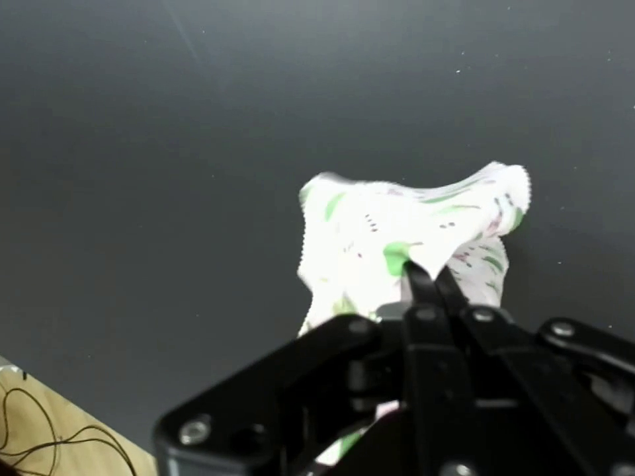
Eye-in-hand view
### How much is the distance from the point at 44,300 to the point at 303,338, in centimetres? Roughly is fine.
61 centimetres.

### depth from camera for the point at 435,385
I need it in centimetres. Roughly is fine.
9 centimetres.

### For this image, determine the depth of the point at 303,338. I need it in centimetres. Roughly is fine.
12 centimetres.

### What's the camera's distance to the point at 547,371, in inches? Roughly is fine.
4 inches.

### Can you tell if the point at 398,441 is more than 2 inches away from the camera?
Yes.

